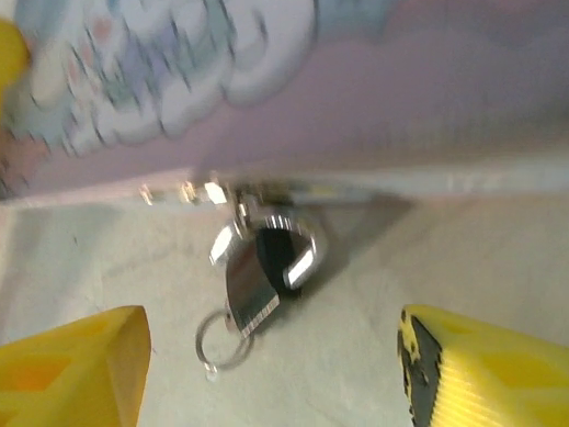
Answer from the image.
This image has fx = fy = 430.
Is the straight-line separation between the key near (249,293) and the gripper's fingertips more than 10 cm?
=> No.
the move from the small dark padlock near (282,251) to the key near (249,293) in camera left/right, up/down, forward/back? Give it in cm. Use signs: + is left and up and forward.
=> +1.0, -1.4, +0.2
